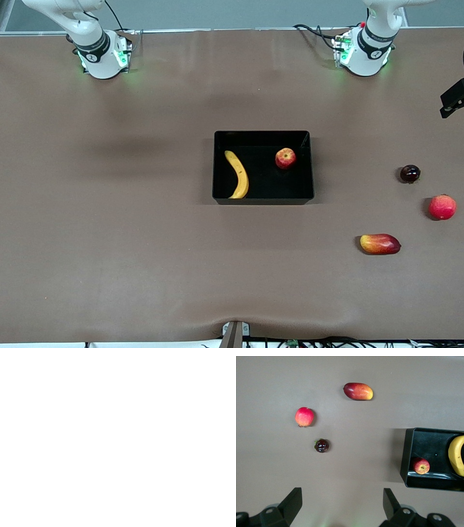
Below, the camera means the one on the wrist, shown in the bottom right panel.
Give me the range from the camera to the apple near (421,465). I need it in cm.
56.8 cm.

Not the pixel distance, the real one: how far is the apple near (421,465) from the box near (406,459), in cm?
6.9 cm.

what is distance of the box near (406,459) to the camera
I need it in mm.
566 mm.

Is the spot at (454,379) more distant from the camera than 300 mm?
Yes.

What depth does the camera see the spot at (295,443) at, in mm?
642 mm.

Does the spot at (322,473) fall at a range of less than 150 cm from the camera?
Yes.

